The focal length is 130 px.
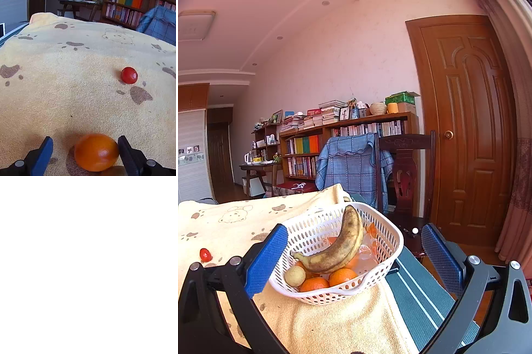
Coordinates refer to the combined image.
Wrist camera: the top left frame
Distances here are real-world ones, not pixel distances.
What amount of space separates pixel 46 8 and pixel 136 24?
14.926 ft

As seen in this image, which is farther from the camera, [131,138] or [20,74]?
[20,74]

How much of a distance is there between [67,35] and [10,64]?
183mm

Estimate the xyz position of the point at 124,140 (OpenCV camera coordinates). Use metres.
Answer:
(0.032, 0.045, 0.100)

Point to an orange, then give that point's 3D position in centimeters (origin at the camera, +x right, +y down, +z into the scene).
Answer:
[96,152], at (0.7, 5.2, 9.5)

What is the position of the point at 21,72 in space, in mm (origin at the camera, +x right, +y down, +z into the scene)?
(-117, -30, 203)

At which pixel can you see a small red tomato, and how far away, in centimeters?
(129, 75), 20.7 centimeters

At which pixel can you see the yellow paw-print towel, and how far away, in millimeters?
(49, 97), 172 millimeters

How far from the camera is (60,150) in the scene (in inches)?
4.76

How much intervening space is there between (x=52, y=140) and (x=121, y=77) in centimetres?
16.2

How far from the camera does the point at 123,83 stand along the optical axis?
0.704 ft

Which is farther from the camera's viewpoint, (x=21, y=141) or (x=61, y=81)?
(x=61, y=81)

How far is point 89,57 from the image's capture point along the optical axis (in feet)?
0.820

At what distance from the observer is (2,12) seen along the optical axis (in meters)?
2.305

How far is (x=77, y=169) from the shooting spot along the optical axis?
0.357 feet

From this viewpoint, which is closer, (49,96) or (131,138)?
(131,138)

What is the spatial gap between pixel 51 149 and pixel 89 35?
1.068 ft

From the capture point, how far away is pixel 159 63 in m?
0.296

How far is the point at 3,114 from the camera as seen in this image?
14.0 centimetres

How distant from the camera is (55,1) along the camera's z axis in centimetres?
352.8
